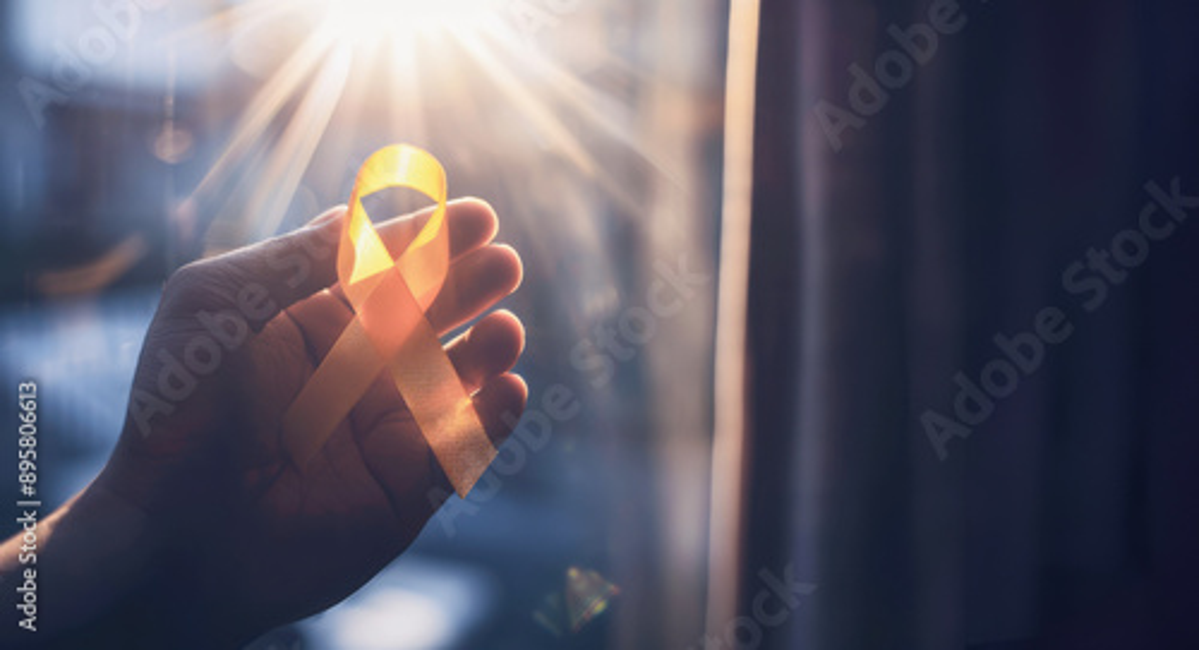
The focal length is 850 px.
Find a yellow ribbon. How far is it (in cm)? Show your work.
Position in the image: (394, 329)
Endpoints: (389, 147), (459, 495)
Apparent size = √((459 - 389)² + (495 - 147)²) = 355 px
True size ≈ 10.3 cm
Distance from the camera = focal length · true size / apparent size = 850 · 10.3 / 355 = 24.7 cm
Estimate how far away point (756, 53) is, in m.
0.296
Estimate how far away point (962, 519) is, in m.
0.304
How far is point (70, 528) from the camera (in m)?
0.227
